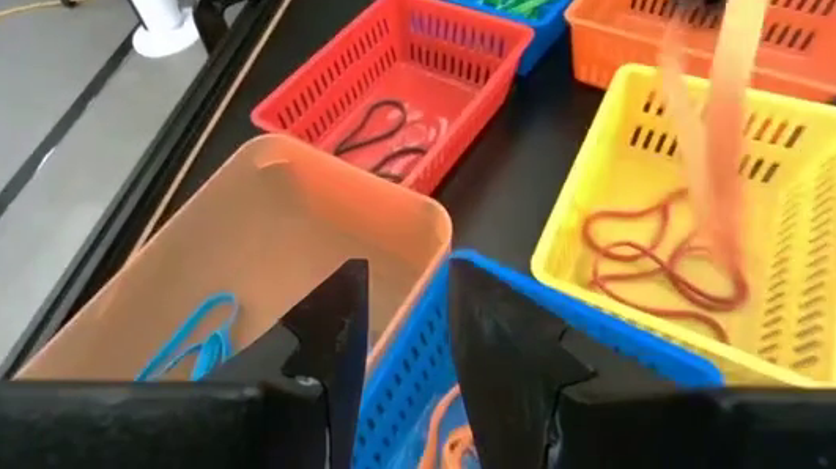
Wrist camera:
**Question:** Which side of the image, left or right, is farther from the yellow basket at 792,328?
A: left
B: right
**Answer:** A

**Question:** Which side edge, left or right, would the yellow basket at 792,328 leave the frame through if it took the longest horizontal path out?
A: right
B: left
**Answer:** B

